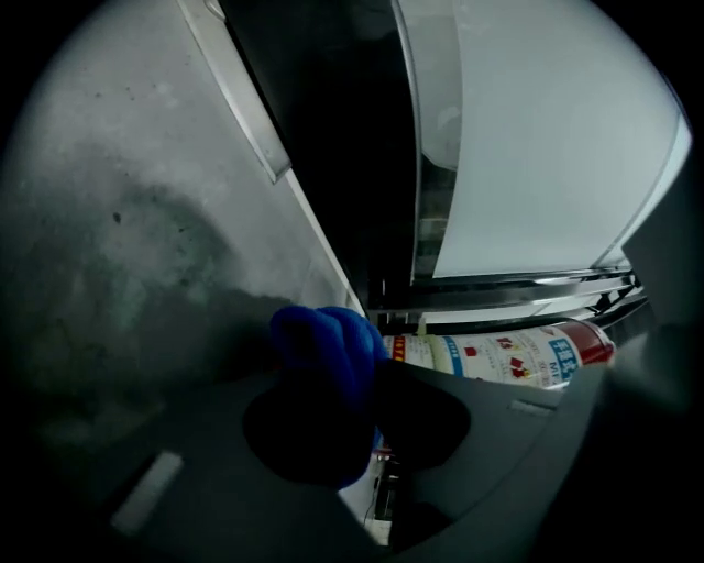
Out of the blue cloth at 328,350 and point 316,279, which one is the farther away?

point 316,279

